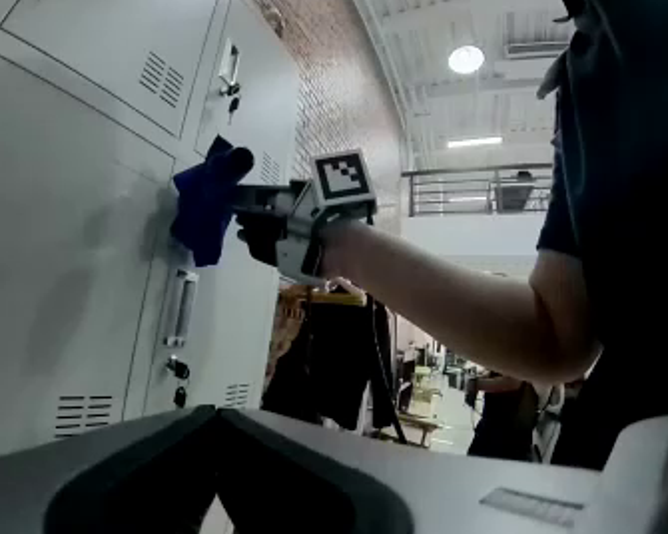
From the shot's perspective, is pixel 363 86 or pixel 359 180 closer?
pixel 359 180

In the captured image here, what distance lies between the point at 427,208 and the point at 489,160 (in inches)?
58.49

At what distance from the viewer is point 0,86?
132 mm

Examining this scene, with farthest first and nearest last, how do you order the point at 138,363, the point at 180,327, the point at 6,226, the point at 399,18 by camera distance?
the point at 399,18
the point at 180,327
the point at 138,363
the point at 6,226

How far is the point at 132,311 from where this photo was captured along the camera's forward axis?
0.289 m

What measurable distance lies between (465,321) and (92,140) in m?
0.457

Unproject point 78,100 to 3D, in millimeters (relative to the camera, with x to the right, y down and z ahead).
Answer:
(-249, -183, 212)

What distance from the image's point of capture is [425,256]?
36.7 centimetres

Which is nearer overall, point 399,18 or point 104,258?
point 104,258

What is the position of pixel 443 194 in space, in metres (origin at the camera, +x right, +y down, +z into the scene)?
(2.041, -1.297, 5.720)

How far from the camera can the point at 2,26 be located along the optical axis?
11.9 cm

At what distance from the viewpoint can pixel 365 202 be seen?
1.161 feet

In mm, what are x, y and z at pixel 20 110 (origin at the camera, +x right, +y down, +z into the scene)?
(-269, -153, 155)

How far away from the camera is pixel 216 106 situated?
0.427 metres

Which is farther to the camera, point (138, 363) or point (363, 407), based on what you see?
point (363, 407)

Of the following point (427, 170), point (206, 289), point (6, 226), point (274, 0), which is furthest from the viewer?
point (427, 170)

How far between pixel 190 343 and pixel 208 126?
335 millimetres

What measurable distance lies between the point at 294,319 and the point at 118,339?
124.8 cm

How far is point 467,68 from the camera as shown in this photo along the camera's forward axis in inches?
174.75

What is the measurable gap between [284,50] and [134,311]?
0.721 metres

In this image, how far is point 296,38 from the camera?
182.4cm

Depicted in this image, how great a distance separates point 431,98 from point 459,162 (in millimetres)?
1350

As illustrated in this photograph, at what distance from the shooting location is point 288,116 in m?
0.664
